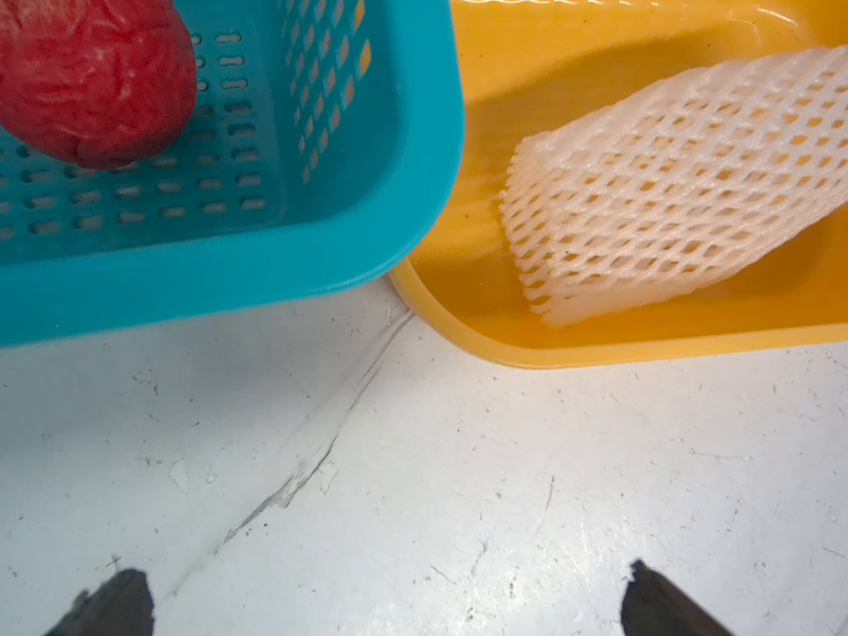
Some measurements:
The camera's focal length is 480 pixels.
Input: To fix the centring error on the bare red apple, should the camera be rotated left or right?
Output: left
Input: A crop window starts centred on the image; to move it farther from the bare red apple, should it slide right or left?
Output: right
